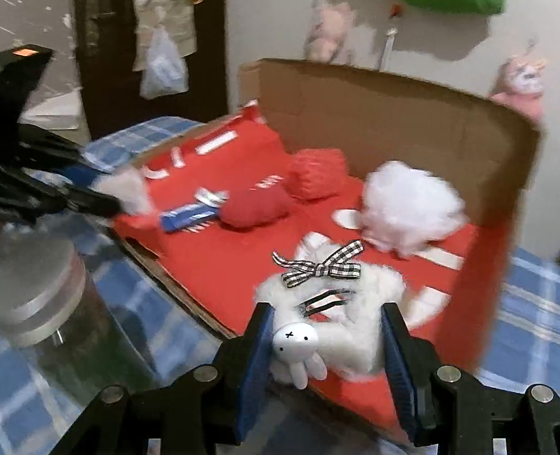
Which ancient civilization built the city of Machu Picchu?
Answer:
The Inca
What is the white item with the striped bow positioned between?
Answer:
It is between the two black gripper fingers at the bottom of the photo.
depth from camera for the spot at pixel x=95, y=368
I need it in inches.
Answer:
5.0 in.
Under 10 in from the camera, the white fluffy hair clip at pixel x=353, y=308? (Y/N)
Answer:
Y.
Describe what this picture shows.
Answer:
A black gripper is at a white fluffy item with a bow, in front of a red-lined cardboard box holding other small soft items, on a checked cloth.
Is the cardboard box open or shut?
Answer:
Open
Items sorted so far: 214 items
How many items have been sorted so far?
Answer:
214 items
